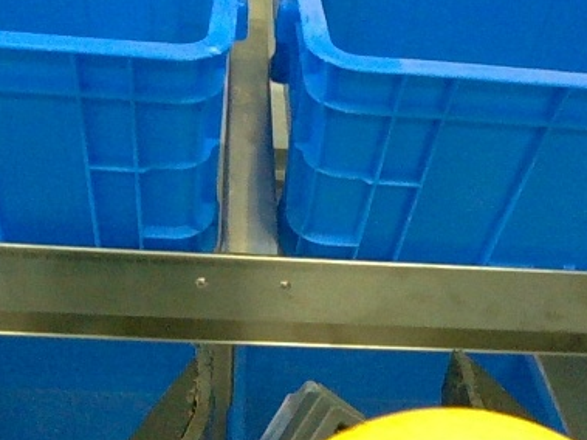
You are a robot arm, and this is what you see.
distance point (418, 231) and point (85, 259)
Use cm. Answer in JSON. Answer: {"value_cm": 22.2}
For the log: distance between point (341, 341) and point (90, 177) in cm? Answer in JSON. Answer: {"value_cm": 22.4}
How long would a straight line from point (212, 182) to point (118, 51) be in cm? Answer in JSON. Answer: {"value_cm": 11.7}
